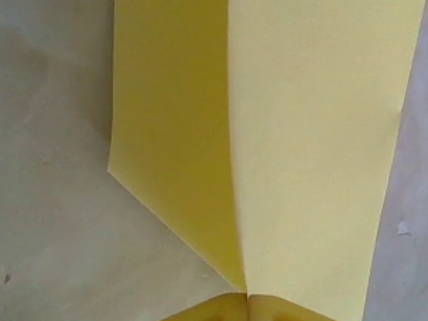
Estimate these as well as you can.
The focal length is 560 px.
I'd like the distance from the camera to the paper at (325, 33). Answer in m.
0.114 metres, roughly.
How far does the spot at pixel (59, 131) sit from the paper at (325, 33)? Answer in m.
Straight line: 0.057 metres.
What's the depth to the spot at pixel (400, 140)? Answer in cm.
Roughly 17.2 centimetres from the viewpoint.
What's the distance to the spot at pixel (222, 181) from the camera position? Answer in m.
It's 0.089 metres away.
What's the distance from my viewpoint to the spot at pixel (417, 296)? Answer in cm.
That's 21.9 centimetres.
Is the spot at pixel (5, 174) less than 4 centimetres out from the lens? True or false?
false
